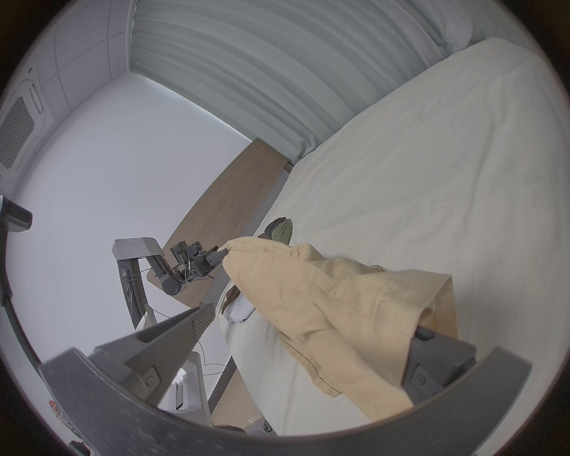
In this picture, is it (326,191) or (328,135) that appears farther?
(328,135)

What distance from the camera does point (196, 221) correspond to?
3.207 feet

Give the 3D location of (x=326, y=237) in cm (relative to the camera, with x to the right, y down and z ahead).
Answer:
(11.2, 2.4, 40.4)

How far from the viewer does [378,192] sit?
324 millimetres

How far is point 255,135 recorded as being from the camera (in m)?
1.326

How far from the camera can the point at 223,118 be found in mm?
1251

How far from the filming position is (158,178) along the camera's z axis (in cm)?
94.7

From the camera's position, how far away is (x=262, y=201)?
49.06 inches

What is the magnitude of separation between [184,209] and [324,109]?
1.256 meters

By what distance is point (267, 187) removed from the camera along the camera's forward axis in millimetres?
1299

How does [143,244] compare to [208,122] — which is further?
[208,122]

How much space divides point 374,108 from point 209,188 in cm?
121.9

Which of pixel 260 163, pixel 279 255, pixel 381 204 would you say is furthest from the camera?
pixel 260 163

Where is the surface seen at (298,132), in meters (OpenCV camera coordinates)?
(0.120, -0.822, 1.191)

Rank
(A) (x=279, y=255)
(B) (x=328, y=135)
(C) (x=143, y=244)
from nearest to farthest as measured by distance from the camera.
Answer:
(A) (x=279, y=255), (C) (x=143, y=244), (B) (x=328, y=135)

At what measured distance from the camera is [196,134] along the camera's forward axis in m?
1.154

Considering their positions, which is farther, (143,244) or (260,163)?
(260,163)

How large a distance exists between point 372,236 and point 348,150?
51.3 cm

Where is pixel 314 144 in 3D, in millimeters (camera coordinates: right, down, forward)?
(263, -729, 1221)

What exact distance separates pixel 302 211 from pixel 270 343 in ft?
1.623

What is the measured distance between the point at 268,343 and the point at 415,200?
1.476 feet

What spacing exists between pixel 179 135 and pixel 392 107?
156.5 centimetres

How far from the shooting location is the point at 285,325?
20.5cm
